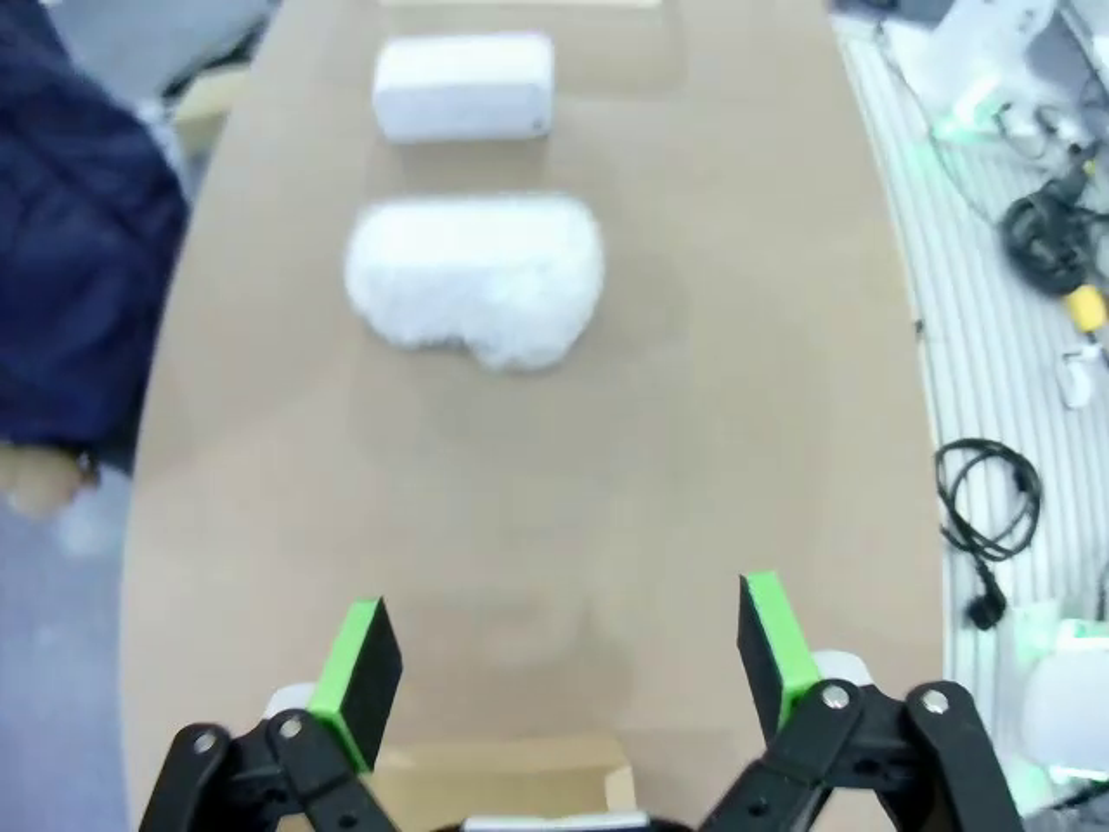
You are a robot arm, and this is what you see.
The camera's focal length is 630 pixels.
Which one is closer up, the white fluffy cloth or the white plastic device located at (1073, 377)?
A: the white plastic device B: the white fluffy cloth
B
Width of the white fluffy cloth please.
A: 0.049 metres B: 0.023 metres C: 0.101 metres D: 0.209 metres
C
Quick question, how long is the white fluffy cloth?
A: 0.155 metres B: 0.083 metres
A
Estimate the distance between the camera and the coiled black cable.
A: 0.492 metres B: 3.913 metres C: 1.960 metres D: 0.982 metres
A
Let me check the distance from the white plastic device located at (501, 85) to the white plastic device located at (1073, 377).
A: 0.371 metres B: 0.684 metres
B
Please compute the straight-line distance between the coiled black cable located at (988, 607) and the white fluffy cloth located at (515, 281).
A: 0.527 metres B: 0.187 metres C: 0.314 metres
A
